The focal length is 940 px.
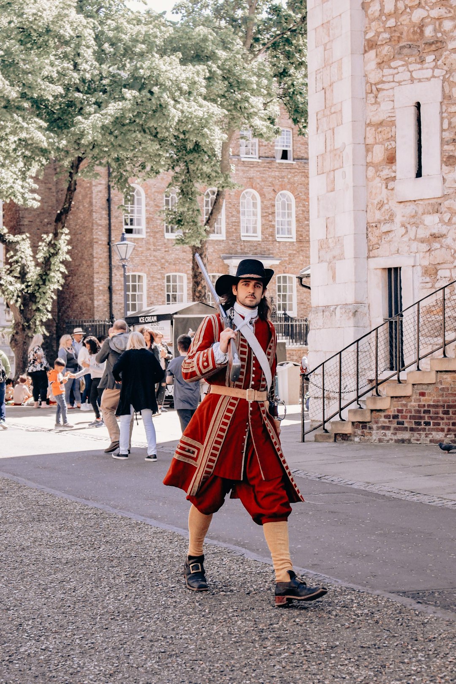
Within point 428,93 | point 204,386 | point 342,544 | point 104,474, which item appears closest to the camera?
point 342,544

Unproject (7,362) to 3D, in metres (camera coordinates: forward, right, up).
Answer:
(20.36, -4.80, -0.45)

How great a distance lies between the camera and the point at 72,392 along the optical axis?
24.1 m

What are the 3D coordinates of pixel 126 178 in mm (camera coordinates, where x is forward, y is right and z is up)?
(28656, -3097, 5011)

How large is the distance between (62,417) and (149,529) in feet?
35.2

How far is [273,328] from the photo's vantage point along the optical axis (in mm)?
5930

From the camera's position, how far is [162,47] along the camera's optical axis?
88.1 feet

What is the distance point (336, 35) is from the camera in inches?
642

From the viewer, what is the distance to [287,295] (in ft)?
137

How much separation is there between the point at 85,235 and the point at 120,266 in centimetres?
212

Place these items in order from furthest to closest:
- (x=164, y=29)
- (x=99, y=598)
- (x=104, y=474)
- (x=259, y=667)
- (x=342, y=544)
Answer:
(x=164, y=29)
(x=104, y=474)
(x=342, y=544)
(x=99, y=598)
(x=259, y=667)

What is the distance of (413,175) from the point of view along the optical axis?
1545 centimetres

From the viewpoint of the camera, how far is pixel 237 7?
30.0 m

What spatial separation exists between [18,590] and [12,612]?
0.51m

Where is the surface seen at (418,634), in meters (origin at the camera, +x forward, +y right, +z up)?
(4.70, 0.96, -1.47)

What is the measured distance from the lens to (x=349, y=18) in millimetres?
15906

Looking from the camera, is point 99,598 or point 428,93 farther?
point 428,93

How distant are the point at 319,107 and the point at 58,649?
13746mm

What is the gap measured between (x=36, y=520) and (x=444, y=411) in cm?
755

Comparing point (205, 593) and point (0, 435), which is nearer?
point (205, 593)

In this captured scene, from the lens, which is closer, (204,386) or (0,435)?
(0,435)

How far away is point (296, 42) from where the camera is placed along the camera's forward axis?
30359 millimetres

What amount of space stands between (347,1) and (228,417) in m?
12.3
